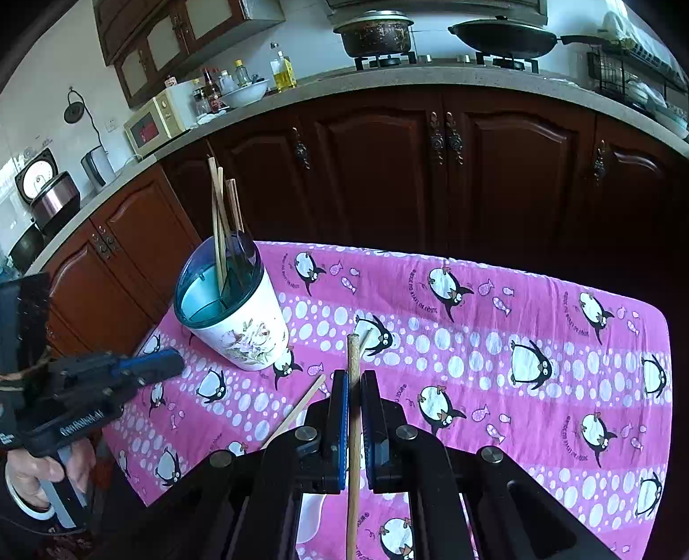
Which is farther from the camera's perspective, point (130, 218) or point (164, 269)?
point (164, 269)

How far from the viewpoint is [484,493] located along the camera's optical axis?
0.047 metres

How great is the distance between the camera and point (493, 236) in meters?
0.717

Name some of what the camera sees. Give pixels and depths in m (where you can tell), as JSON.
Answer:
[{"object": "pot", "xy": [373, 34]}, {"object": "pink penguin cloth", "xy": [478, 305], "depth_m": 0.281}, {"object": "wok", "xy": [505, 36]}, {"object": "microwave", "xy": [153, 118], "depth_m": 0.979}, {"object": "thin chopstick", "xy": [300, 404]}, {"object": "wooden chopstick", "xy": [353, 438]}]

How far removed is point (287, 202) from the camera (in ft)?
3.072

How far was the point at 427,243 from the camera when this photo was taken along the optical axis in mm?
841

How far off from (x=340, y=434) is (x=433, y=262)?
0.900ft

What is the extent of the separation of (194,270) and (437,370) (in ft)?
1.021

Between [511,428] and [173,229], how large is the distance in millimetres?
1409

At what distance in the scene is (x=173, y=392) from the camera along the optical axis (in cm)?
31.9

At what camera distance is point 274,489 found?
50mm

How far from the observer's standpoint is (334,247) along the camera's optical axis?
0.385 m

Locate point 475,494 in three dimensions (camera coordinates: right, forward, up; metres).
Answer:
(0.036, 0.051, -0.057)

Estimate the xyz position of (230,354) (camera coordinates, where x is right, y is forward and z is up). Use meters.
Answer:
(-0.132, 0.289, -0.084)

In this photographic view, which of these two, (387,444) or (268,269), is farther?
(268,269)

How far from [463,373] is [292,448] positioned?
0.243m

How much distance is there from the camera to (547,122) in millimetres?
430

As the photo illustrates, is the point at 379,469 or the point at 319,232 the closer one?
the point at 379,469
